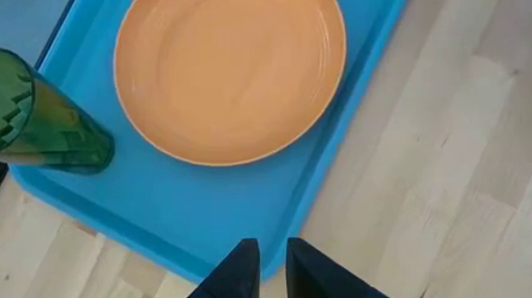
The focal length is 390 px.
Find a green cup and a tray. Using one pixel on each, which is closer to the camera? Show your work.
Green cup: pixel (7, 119), depth ≈ 35.6 cm
Tray: pixel (177, 208), depth ≈ 42.5 cm
Depths: 35.6 < 42.5
Closer: green cup
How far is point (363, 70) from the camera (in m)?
0.391
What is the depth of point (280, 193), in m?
0.407
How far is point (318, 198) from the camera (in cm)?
40.1
